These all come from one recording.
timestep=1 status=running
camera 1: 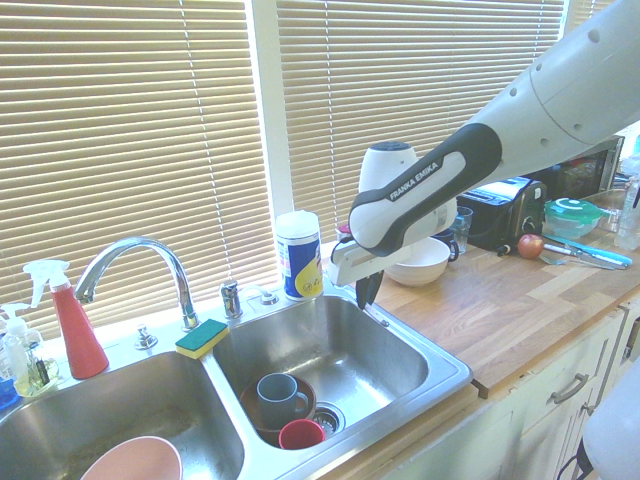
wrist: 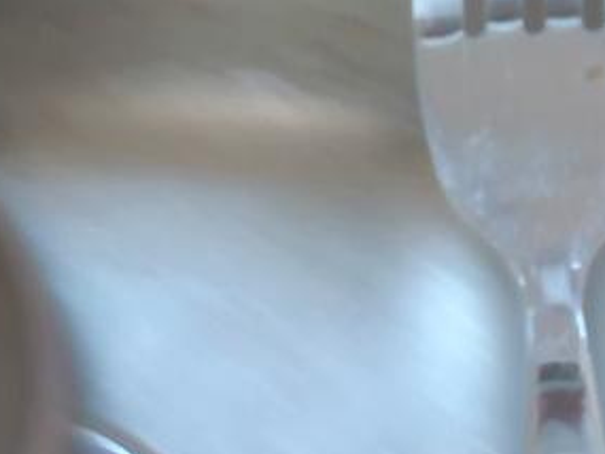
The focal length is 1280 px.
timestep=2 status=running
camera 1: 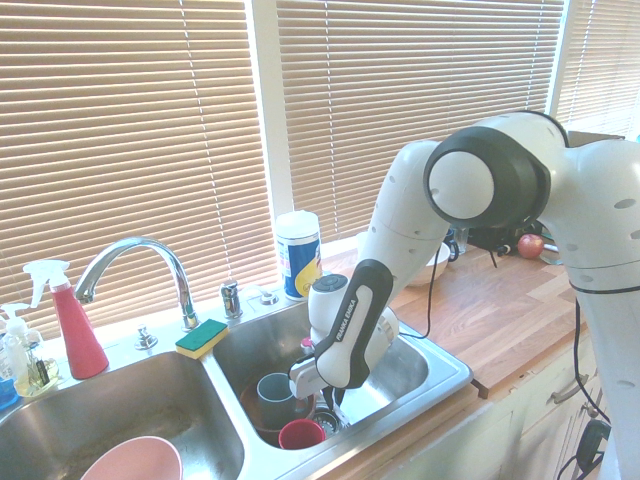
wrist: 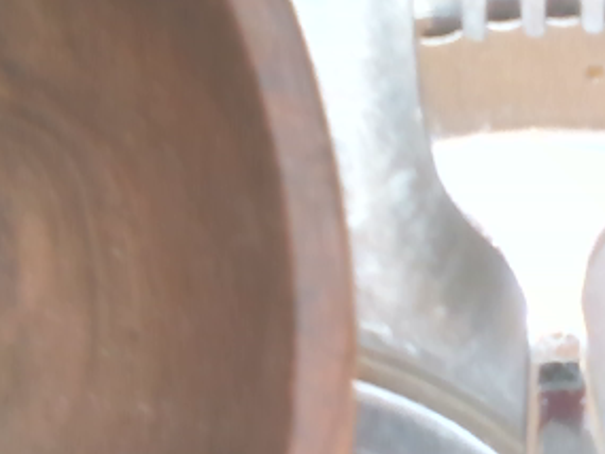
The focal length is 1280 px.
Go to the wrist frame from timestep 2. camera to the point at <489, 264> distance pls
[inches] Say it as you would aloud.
Six inches.
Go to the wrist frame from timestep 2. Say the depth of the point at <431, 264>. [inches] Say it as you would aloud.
Six inches.
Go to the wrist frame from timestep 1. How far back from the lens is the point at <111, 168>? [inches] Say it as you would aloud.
Fifteen inches.
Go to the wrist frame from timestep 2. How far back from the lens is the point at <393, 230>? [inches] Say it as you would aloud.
Six inches.
